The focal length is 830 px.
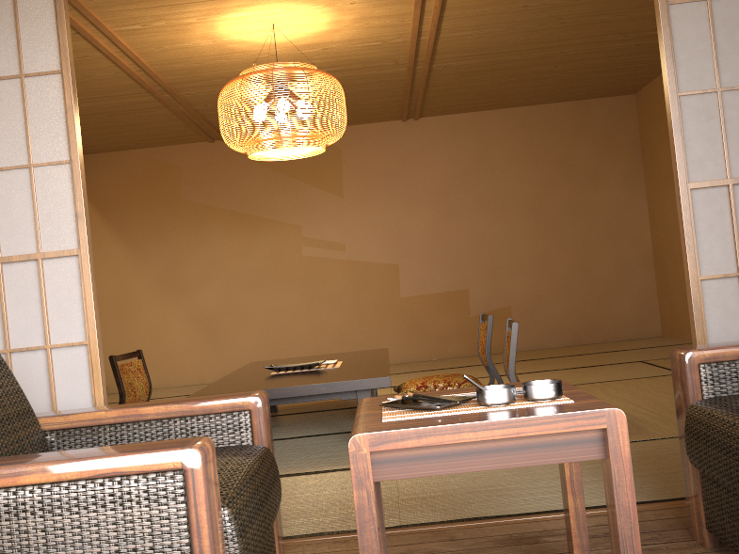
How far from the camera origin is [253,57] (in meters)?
5.89

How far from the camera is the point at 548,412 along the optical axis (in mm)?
1635

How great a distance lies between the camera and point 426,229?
8.60m

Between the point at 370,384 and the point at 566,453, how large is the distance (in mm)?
2409

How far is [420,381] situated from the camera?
537cm

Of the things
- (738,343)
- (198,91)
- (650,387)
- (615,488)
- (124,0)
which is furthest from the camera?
(198,91)

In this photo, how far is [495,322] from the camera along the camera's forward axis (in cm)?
857

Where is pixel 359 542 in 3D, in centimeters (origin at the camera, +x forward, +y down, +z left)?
(161, 51, 2)

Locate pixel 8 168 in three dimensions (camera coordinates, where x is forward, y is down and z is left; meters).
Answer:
(2.70, -0.35, 1.17)

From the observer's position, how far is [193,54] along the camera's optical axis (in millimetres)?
5654

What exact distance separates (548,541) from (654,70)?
618 centimetres

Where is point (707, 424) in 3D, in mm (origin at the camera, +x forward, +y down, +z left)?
(2040, 360, -824)

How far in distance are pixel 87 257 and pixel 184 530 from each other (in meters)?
1.41

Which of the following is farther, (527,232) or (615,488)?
(527,232)

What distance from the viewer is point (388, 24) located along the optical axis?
5477 mm

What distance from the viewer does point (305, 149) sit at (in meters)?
5.53

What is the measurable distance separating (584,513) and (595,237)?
6800 mm

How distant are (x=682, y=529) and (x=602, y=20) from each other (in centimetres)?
437

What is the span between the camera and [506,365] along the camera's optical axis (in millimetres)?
4555

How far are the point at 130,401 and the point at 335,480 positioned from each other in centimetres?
232

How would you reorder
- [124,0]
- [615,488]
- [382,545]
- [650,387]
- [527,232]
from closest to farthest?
[615,488] → [382,545] → [124,0] → [650,387] → [527,232]

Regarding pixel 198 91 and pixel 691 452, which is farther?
pixel 198 91

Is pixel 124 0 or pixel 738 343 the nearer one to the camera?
pixel 738 343
